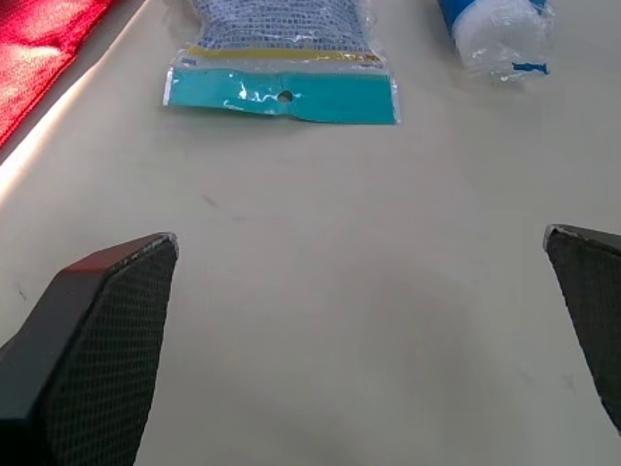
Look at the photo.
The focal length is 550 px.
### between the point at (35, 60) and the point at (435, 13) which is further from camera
The point at (435, 13)

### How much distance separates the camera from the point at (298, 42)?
0.175 metres

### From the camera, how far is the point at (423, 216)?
0.151 metres

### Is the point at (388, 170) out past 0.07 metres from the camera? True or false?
True

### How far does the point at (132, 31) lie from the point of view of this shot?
0.175 metres

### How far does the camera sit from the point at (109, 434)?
0.071 metres

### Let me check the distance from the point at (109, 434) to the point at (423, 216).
0.102 metres

